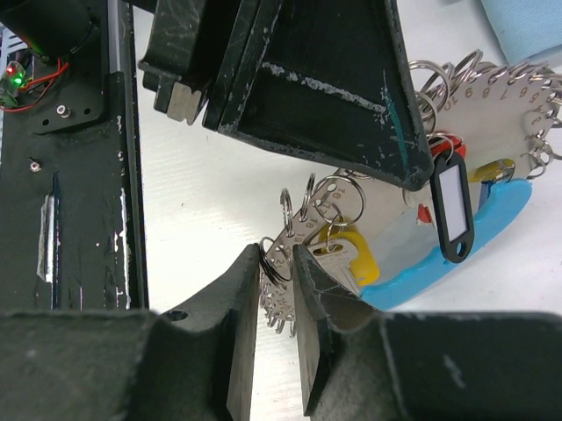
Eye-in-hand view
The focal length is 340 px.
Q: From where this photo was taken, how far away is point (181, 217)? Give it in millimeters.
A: About 263 millimeters.
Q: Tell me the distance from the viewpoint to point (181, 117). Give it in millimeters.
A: About 83 millimeters.
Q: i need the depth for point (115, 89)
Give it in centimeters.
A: About 30.4 centimeters.
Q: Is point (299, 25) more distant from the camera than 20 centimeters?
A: No.
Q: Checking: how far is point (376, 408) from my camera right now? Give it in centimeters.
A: About 3.9 centimeters.
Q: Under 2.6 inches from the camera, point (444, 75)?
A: No.
